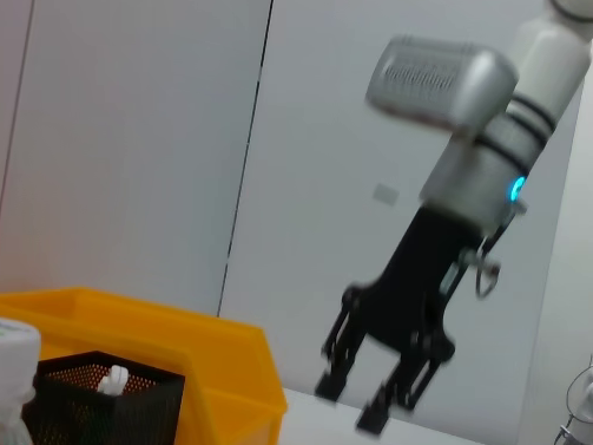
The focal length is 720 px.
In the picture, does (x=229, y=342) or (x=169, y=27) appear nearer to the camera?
(x=229, y=342)

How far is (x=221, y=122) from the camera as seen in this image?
0.90 m

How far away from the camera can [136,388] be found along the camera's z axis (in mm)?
479

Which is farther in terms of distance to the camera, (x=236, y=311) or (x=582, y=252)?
(x=582, y=252)

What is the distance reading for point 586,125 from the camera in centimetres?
254.2

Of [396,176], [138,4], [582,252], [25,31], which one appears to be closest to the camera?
[25,31]

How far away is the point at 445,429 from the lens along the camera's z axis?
88.7 centimetres

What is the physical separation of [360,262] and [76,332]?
0.47m

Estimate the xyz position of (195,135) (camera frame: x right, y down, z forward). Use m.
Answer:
(-0.119, -0.102, 0.850)

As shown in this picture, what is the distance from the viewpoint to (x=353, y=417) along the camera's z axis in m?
0.86

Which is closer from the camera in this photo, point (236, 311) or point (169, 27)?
point (169, 27)

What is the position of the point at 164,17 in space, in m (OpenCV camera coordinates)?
(-0.137, -0.213, 0.759)

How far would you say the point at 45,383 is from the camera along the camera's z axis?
1.365 ft

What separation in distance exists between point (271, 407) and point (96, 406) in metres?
0.24

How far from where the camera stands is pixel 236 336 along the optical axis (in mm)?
632

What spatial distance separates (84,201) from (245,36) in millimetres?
348

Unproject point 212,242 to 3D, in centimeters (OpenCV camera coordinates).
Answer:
(-10.8, 2.6, 93.3)

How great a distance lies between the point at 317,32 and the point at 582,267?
75.05 inches

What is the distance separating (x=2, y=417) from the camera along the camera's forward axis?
20.8 centimetres

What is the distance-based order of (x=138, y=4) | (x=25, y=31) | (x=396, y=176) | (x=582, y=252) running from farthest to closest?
(x=582, y=252)
(x=396, y=176)
(x=138, y=4)
(x=25, y=31)

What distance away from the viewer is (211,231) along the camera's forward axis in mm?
925

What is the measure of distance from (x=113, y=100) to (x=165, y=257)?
0.21 metres

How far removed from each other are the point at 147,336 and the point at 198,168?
28.1 centimetres
